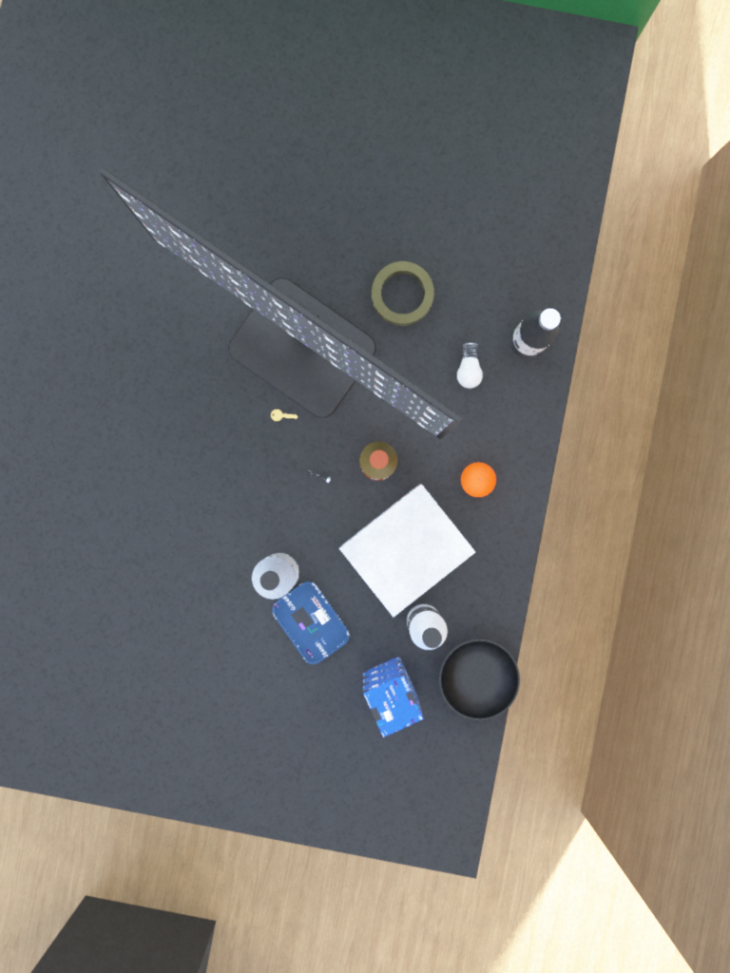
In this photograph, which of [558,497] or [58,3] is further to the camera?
[558,497]

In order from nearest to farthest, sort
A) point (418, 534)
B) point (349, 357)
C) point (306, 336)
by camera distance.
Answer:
point (349, 357) → point (306, 336) → point (418, 534)

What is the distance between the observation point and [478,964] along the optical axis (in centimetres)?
247.4

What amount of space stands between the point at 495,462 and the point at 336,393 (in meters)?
0.302

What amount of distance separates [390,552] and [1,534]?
0.683 m

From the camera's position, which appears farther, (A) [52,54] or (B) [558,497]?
(B) [558,497]

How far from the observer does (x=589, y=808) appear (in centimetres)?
240.5

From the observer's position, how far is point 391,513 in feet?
5.760

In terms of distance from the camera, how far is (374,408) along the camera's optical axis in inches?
72.73

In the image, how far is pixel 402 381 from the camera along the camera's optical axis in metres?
1.372

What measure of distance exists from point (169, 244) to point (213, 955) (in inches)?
66.84

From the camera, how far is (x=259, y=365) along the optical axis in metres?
1.838

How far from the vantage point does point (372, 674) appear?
1.778 meters

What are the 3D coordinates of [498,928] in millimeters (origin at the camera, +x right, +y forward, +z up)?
(313, 2475, -1038)

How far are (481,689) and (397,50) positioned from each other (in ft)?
3.705

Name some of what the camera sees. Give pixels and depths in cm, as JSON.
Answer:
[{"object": "bottle", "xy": [535, 333], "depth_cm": 167.8}]

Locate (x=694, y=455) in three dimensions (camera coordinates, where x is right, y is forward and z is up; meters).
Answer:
(0.665, 2.132, 0.062)

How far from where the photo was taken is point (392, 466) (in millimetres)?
1741
